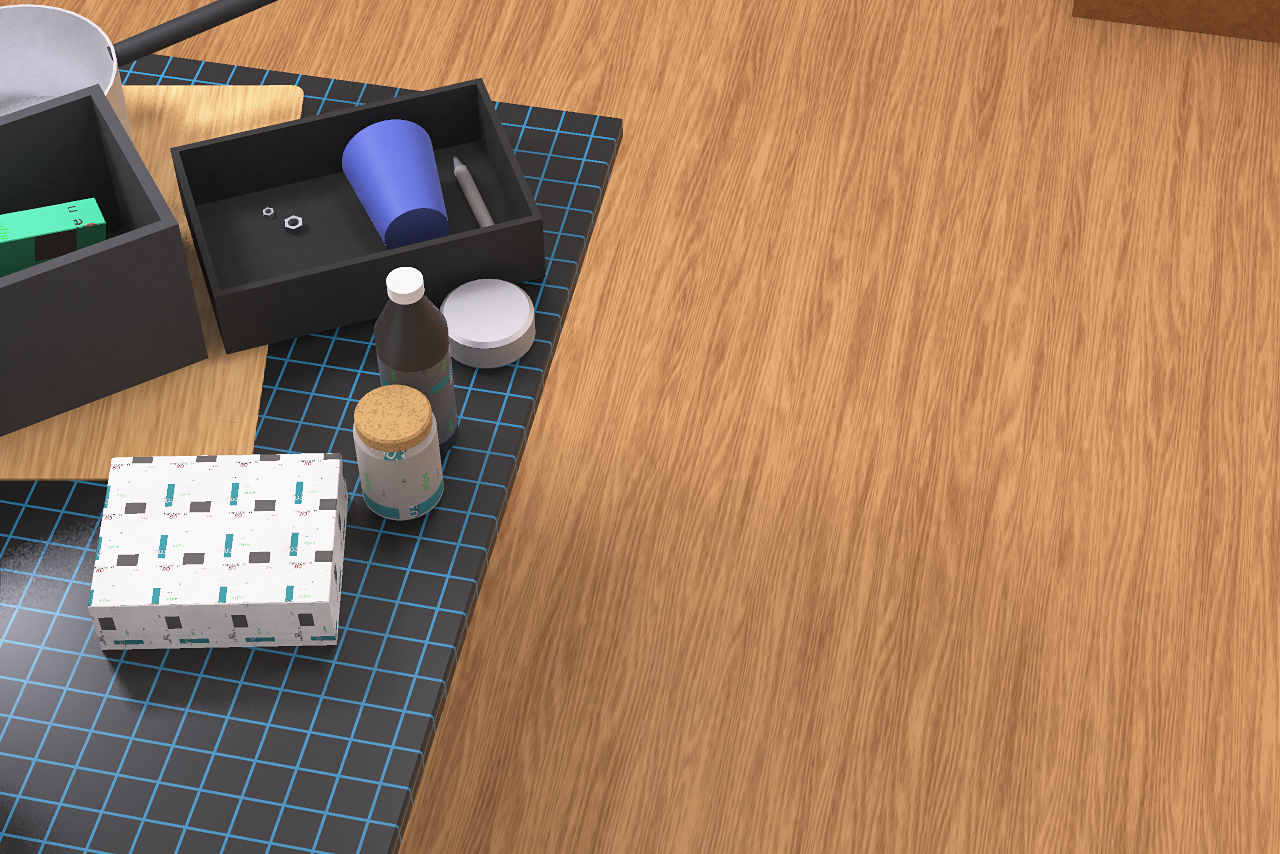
Q1. How far does the camera sit from the jar at (x=398, y=452)?
A1. Approx. 1.93 metres

Q2. Pixel (x=923, y=624) farther than the marker at (x=472, y=194) by?
A2. Approx. 0.60 metres

Q3. Which object lies further away from the lens, pixel (x=783, y=115) or pixel (x=715, y=526)?
A3. Pixel (x=783, y=115)

Q4. Which one is deeper in the image, pixel (x=866, y=389) or pixel (x=351, y=161)?
A4. Pixel (x=866, y=389)

Q5. which is deeper pixel (x=550, y=825) or the cup at (x=397, y=182)
A5. Pixel (x=550, y=825)

Q6. What's the distance from my viewpoint to the bottle at (x=417, y=349)?
A6. Approx. 1.94 metres

Q7. distance camera pixel (x=41, y=1)
A7. Approx. 3.58 metres

Q8. how far is the marker at (x=472, y=194) from the cup at (x=397, y=182) in real life
A8. Approx. 0.10 metres

